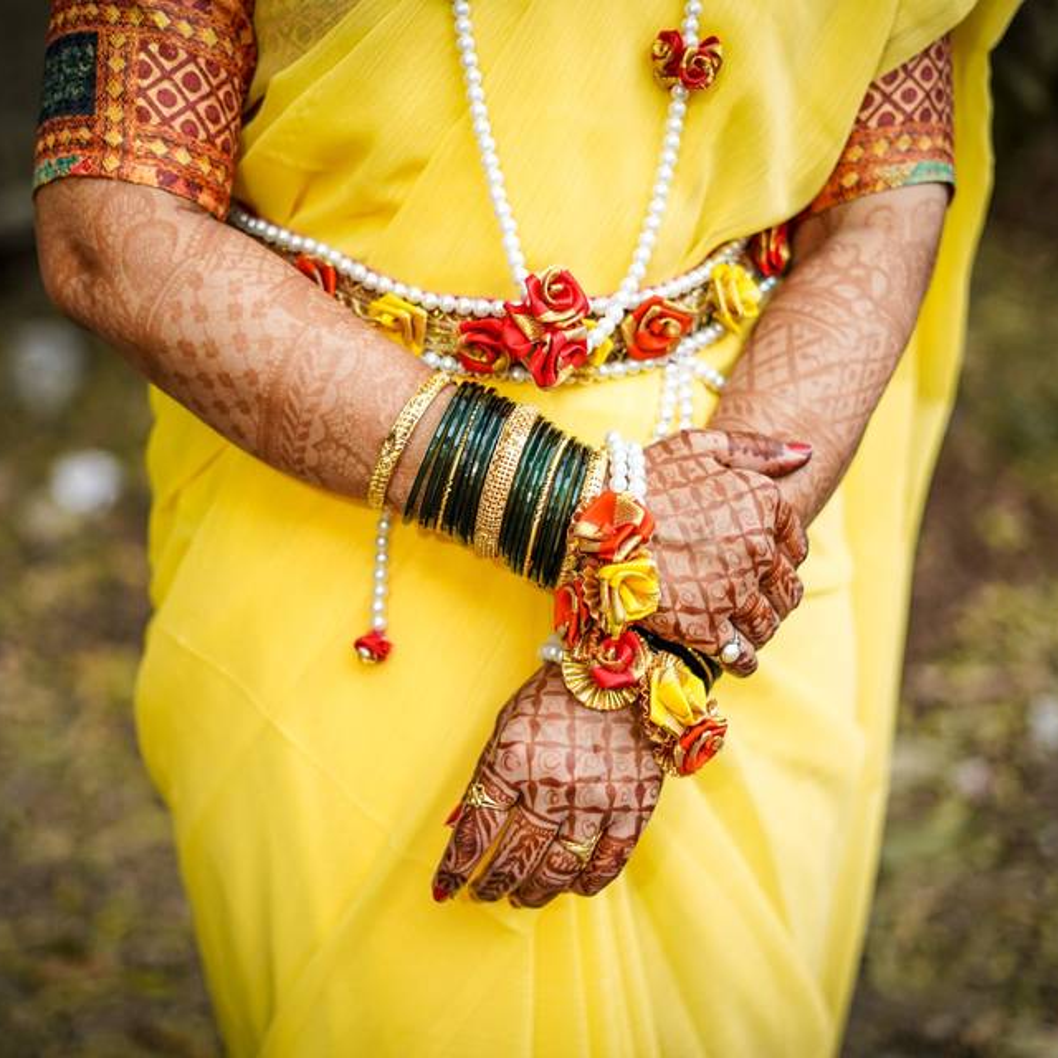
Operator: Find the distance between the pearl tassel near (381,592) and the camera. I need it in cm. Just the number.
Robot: 68.2
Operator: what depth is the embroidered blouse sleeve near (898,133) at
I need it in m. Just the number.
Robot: 0.697
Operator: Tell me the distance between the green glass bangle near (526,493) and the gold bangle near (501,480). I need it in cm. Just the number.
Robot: 1.2
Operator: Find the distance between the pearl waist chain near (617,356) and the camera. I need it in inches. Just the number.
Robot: 26.8
